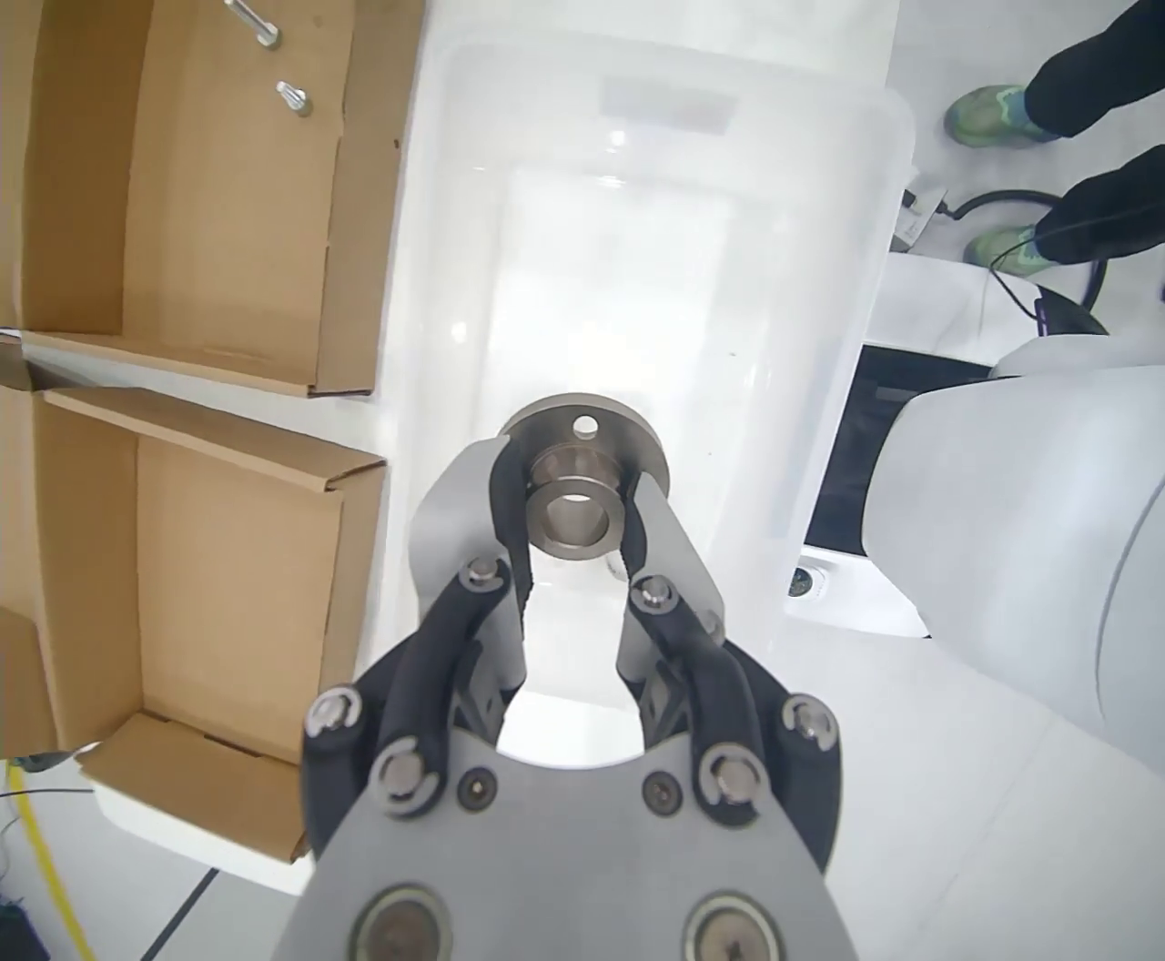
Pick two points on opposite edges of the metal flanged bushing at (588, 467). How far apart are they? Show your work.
Physical span ≈ 4.7 cm
Opposite edges: (569, 394), (611, 551)
Span in pixels = √((611 - 569)² + (551 - 394)²) = 163 px
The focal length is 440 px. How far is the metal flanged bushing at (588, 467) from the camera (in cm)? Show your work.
Distance from the camera = focal length × physical span / span in pixels = 440 × 4.7 / 163 = 12.7 cm
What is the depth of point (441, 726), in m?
0.066
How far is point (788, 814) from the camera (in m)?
0.061
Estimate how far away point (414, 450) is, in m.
0.303
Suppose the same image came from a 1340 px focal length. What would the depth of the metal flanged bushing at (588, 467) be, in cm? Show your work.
Distance from the camera = focal length × physical span / span in pixels = 1340 × 4.7 / 163 = 38.6 cm
